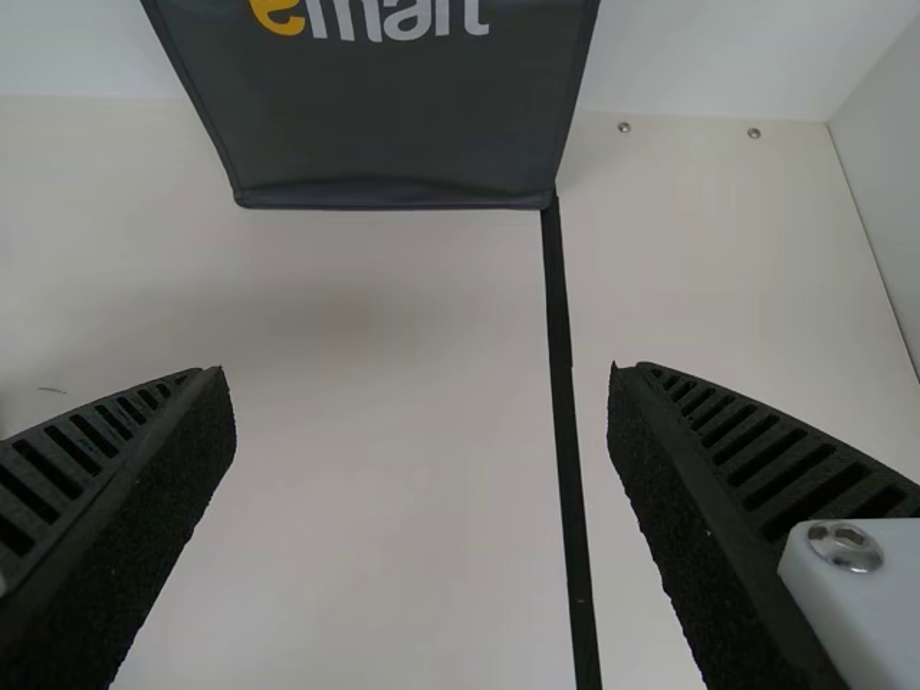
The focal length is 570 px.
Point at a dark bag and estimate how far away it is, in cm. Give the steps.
Position in the image: (337, 104)
Endpoints: (194, 104), (574, 104)
Span in pixels = 574 - 194 = 380 px
True span ≈ 28.9 cm
Distance from the camera = focal length · true span / span in pixels = 570 · 28.9 / 380 = 43.4 cm
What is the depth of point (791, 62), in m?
0.543
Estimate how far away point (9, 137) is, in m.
0.550
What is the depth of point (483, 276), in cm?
50.4
